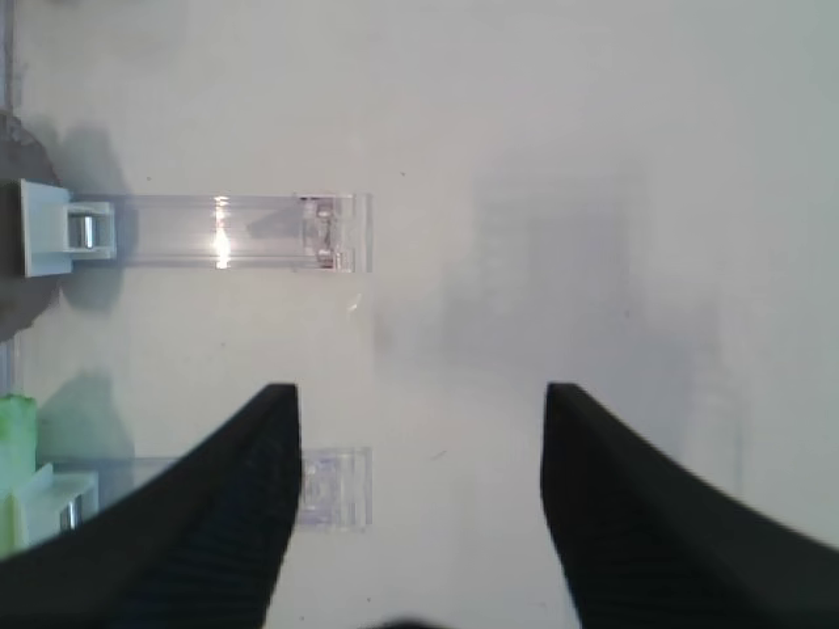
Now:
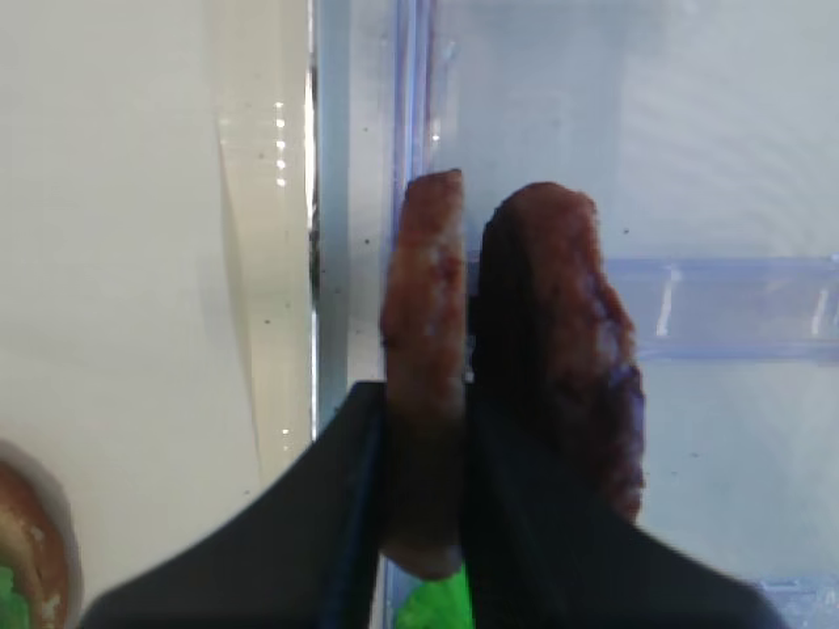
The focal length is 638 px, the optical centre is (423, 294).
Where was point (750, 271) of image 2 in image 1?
[238, 207]
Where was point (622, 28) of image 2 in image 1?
[125, 54]
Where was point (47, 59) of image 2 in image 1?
out of view
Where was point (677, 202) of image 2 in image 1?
[178, 159]
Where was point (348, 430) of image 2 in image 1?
on the gripper
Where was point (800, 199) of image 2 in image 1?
[262, 158]
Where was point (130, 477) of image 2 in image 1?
out of view
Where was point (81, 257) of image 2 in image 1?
out of view
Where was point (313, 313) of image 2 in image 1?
out of view
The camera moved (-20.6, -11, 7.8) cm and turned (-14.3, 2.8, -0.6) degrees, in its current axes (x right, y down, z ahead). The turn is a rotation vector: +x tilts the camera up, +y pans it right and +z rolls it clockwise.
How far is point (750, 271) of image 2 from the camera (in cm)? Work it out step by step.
In image 1: (238, 207)
Lens distortion: small
Corrected for the turn = (238, 207) rotated by (14.3, -2.8, 0.6) degrees = (191, 30)
Shift in x = 191 - 750 = -559 px
Pixels from centre = 191 - 423 = -232 px
Depth = (focal length · move right - pixels from centre · move ahead) / shift = (638 · (-20.6) - (-232) · 7.8) / (-559) = (-13142.8 - (-1809.6)) / (-559) = -11333.2 / (-559) = 20.3 cm
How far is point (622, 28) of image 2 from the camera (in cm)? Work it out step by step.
In image 1: (125, 54)
Lens distortion: small
Corrected for the turn = (125, 54) rotated by (14.3, -2.8, 0.6) degrees = (43, -166)
Shift in x = 43 - 622 = -579 px
Pixels from centre = 43 - 423 = -380 px
Depth = (focal length · move right - pixels from centre · move ahead) / shift = (638 · (-20.6) - (-380) · 7.8) / (-579) = (-13142.8 - (-2964)) / (-579) = -10178.8 / (-579) = 17.6 cm
